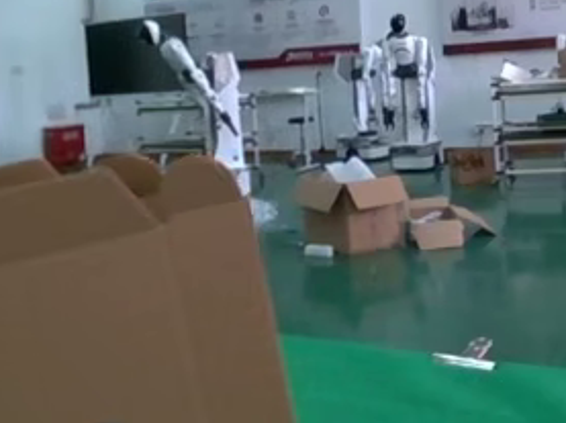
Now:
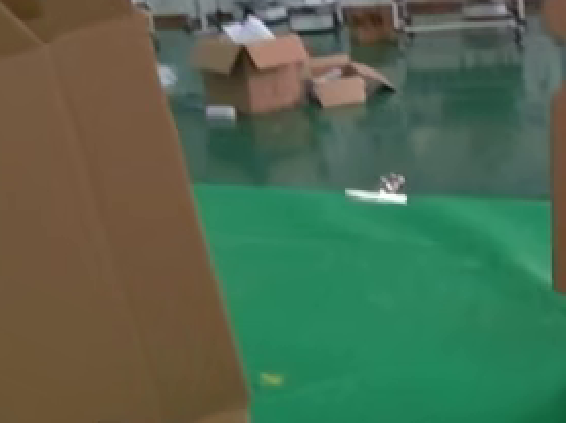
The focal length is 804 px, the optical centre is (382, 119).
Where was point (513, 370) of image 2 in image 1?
out of view
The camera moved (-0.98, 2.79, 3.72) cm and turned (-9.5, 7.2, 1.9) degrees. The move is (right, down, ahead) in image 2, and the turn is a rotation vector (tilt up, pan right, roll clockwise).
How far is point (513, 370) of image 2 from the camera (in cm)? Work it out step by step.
Same point in image 1: out of view, so can't triangulate
Depth ≈ 51.5 cm
